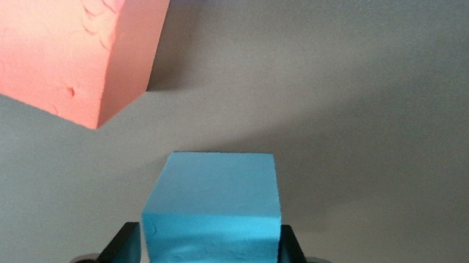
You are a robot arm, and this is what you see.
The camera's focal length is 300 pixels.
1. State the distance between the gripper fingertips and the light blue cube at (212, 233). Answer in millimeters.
41 mm.
